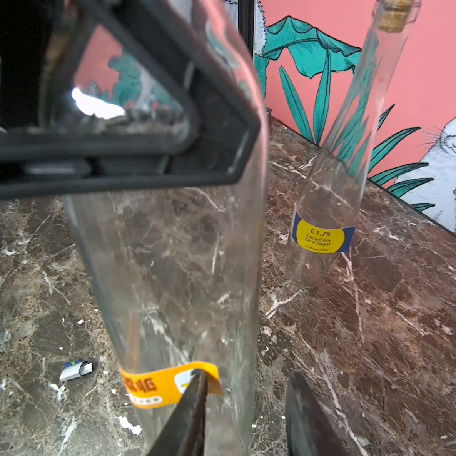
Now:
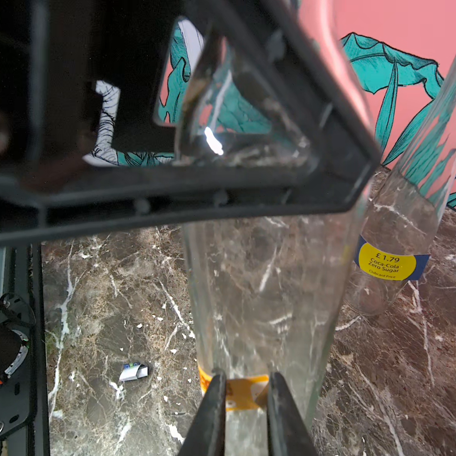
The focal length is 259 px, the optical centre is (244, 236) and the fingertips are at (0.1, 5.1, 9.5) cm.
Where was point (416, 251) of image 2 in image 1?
[346, 225]
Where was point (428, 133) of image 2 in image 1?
[351, 115]
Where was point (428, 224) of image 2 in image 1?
[355, 200]
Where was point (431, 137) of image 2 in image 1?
[355, 119]
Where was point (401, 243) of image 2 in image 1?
[337, 220]
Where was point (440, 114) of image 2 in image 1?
[358, 98]
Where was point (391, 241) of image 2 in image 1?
[326, 217]
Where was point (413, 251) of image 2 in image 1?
[344, 226]
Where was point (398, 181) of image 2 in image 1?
[331, 162]
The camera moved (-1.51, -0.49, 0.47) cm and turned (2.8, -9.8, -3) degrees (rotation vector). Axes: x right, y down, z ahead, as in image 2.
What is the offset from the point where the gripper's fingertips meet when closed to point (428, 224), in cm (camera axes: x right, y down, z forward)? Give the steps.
Match in image 1: (355, 200)
Lens distortion: small, but non-square pixels can throw off triangulation
Depth ≈ 24.8 cm
Right of the camera = (x - centre x) × depth / focal length = (428 - 244) × 24.8 / 259 = 17.6 cm
Down from the camera = (y - centre y) × depth / focal length = (224 - 236) × 24.8 / 259 = -1.1 cm
Offset = (right, down, depth) - fingertips = (17.6, -1.1, 24.8) - (0.1, 5.1, 9.5) = (17.5, -6.2, 15.3) cm
Would closing now pinch that exact spot? no
